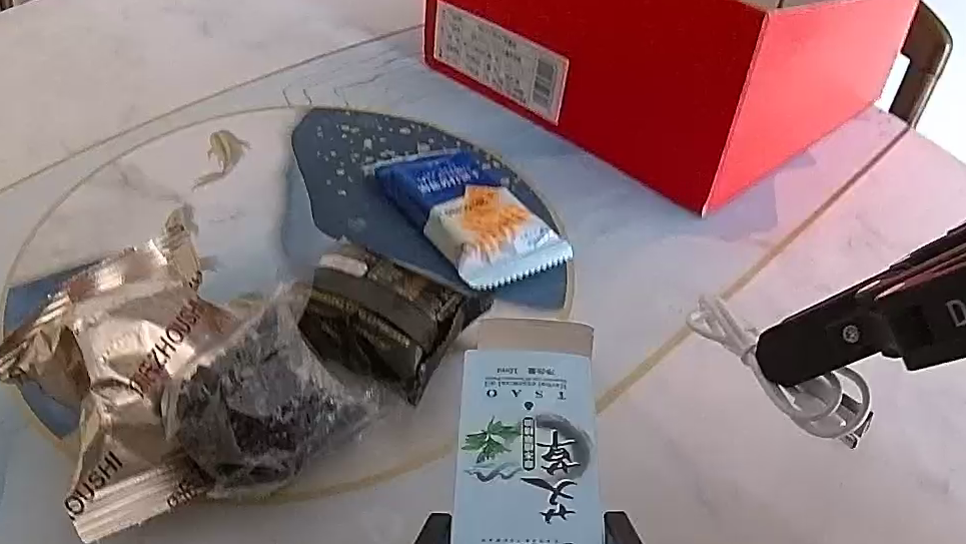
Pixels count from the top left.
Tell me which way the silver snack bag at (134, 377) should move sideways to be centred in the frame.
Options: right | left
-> right
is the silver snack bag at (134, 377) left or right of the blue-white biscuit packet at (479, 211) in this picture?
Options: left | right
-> left
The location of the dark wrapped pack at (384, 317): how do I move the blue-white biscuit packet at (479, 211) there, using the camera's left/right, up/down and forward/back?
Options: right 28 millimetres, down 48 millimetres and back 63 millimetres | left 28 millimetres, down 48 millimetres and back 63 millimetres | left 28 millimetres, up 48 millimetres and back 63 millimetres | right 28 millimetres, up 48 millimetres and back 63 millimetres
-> left 28 millimetres, down 48 millimetres and back 63 millimetres
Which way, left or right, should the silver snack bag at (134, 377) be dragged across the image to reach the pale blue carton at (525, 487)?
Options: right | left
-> right
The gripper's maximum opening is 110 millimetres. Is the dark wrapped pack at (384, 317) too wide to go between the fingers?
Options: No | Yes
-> No
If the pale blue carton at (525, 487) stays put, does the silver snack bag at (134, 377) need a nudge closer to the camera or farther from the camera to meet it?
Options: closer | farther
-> closer
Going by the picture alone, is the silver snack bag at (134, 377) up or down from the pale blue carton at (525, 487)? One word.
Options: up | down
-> up
